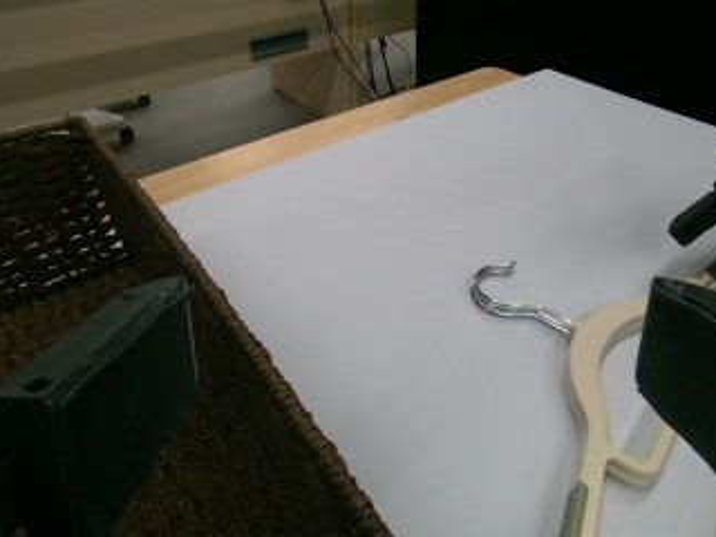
The depth of the brown basket at (25, 247) is 0.33 m.
A string stretched from the hook at (511, 309) to the brown basket at (25, 247) would measure 0.34 m.
In camera coordinates, the hook at (511, 309) has a depth of 0.34 m.
Judging by eye, the surface at (491, 173) is 0.49 m from the camera.
The camera is separated from the surface at (665, 448) by 0.26 m.
In this image, the depth of the surface at (665, 515) is roughly 0.24 m.
Seen from the camera, the surface at (484, 148) lies at a depth of 0.52 m.
The surface at (227, 135) and the surface at (484, 148) sit about 1.51 m from each other.
